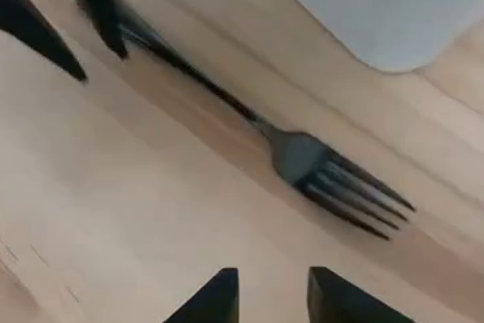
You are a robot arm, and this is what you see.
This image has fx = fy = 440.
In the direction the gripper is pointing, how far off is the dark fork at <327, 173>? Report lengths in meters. 0.097 meters.
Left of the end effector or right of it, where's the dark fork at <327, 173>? Right.
